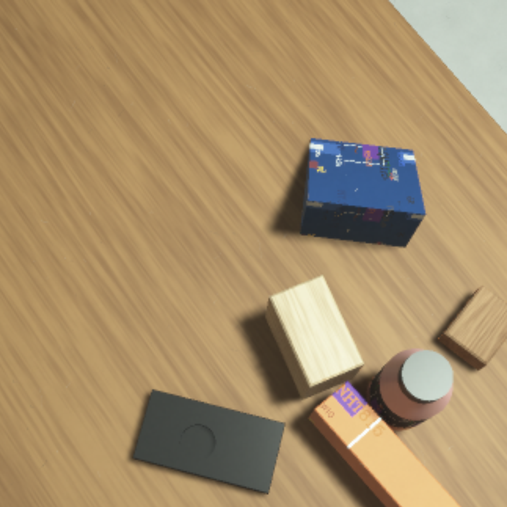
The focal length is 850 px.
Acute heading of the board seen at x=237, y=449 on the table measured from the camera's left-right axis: 14 degrees
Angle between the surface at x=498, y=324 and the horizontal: 0 degrees
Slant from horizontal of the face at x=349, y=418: 0 degrees
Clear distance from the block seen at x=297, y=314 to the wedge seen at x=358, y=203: 4.6 centimeters
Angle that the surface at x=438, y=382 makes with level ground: 0 degrees
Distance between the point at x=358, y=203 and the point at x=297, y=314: 8.4 centimeters
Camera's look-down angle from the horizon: 71 degrees
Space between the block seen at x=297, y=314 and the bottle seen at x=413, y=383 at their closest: 1.2 centimeters
